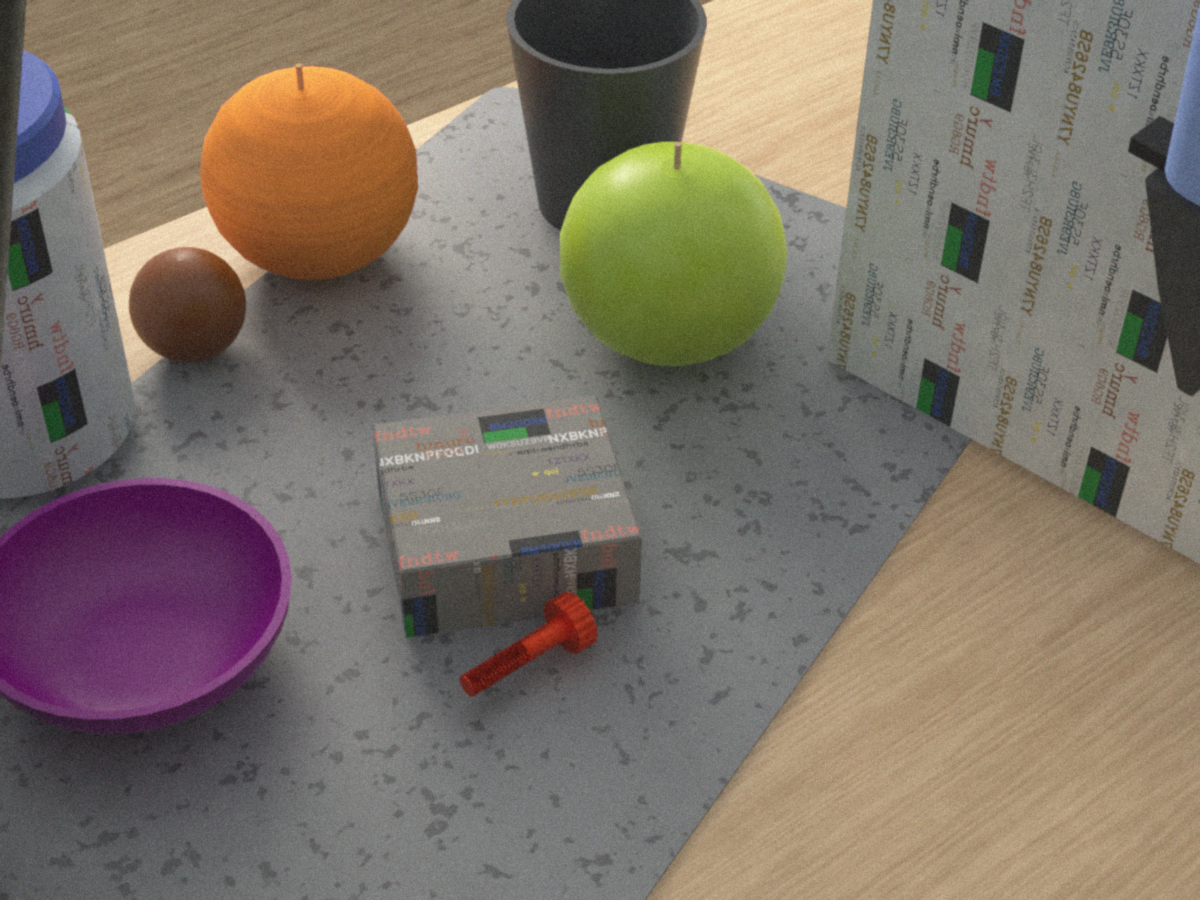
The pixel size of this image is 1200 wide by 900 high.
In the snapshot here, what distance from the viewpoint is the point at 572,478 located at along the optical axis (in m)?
0.632

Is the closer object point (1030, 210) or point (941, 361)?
point (1030, 210)

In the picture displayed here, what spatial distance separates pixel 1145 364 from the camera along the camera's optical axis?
2.042 ft

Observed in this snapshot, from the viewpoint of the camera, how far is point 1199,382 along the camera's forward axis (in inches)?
21.89

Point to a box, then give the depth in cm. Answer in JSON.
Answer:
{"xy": [505, 514], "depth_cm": 62.0}

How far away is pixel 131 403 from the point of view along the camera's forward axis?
68.5cm

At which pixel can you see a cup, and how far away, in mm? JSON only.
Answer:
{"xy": [600, 101], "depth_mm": 721}

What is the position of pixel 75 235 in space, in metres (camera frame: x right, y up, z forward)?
(-0.168, 0.069, 0.615)

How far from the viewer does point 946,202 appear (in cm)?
64.4

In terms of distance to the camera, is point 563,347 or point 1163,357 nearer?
point 1163,357

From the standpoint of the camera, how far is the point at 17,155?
0.582 meters

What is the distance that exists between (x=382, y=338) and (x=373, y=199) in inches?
2.11

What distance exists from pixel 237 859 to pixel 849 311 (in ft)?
0.976

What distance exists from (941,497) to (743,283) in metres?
0.103

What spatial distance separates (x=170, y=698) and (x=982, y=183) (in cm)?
30.9

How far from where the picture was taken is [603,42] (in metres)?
0.782

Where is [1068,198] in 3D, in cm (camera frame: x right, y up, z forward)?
(14.9, 8.0, 60.8)

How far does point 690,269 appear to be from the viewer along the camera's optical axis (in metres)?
0.669

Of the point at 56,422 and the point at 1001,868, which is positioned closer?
the point at 1001,868
